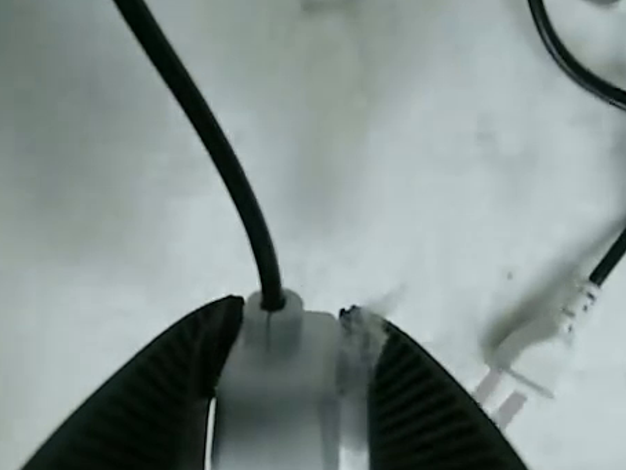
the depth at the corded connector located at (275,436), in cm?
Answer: 10.8
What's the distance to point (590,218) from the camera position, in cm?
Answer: 18.5
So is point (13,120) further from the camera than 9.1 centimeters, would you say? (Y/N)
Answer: Y
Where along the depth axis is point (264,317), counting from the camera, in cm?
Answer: 12.2
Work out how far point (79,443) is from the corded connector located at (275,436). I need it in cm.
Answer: 3.3
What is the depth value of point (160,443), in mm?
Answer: 92
